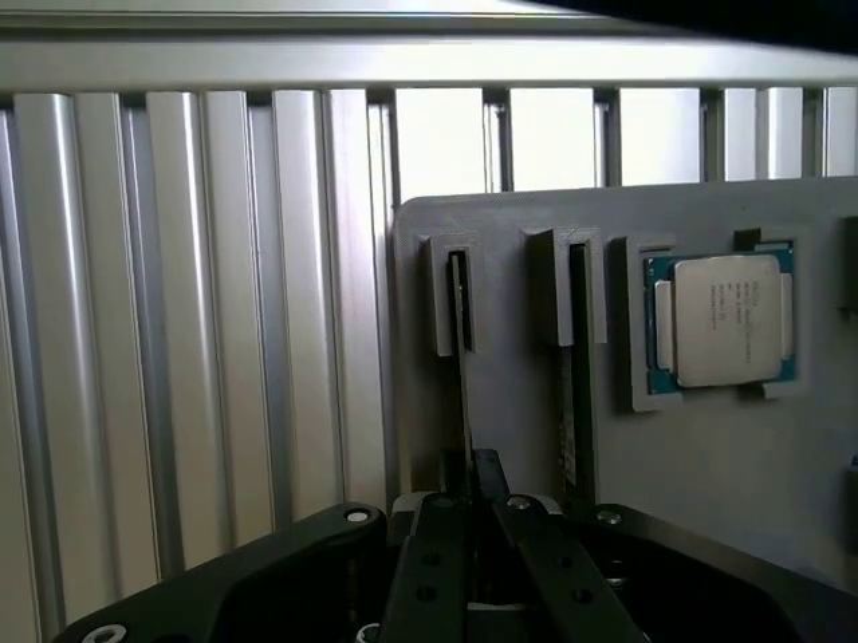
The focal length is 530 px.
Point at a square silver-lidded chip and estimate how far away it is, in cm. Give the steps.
Pixel: (728, 322)
Edges: (725, 256), (730, 383)
Apparent span = √((730 − 725)² + (383 − 256)²) = 127 px
Physical span ≈ 4.2 cm
Distance = focal length × physical span ÷ apparent span = 530 × 4.2 ÷ 127 = 17.5 cm
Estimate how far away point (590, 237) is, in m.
0.16
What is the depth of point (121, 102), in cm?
16.9
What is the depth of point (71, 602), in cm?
17.4
